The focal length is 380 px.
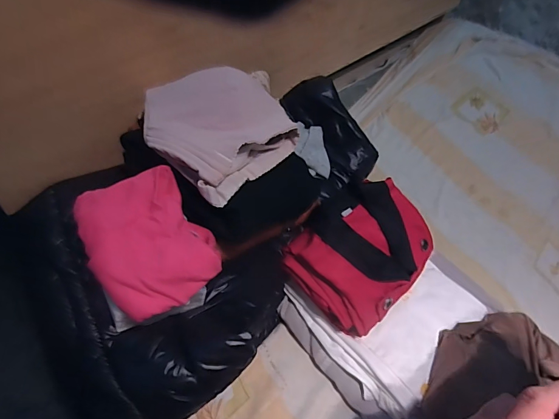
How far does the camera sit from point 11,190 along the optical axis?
0.424 meters

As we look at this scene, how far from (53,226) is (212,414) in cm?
29.6

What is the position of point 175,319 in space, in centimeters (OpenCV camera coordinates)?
(-10.7, 11.3, 37.8)

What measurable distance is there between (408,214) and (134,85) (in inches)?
16.30

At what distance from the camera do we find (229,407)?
461mm

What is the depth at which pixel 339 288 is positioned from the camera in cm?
46.8

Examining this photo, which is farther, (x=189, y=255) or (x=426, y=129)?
(x=426, y=129)

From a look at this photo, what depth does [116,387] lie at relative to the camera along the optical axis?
0.336 m

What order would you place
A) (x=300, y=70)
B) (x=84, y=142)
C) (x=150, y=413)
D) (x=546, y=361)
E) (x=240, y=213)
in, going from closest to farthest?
1. (x=150, y=413)
2. (x=240, y=213)
3. (x=84, y=142)
4. (x=546, y=361)
5. (x=300, y=70)

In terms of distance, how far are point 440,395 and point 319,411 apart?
15.3cm

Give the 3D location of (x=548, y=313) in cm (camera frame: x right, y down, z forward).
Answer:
(45.4, 17.7, 67.6)

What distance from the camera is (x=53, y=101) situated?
428mm

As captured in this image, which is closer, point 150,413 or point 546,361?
point 150,413

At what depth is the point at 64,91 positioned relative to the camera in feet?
1.418

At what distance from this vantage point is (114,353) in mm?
348

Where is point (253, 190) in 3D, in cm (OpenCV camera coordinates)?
(-3.1, -2.1, 43.0)

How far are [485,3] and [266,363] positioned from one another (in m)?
1.364

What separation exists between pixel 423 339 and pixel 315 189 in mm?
262

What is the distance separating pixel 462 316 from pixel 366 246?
201 millimetres

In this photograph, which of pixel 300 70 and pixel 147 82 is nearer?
pixel 147 82

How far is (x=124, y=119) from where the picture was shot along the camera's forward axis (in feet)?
1.611

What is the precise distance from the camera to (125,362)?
0.343 meters

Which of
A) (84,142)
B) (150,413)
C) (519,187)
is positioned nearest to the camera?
(150,413)
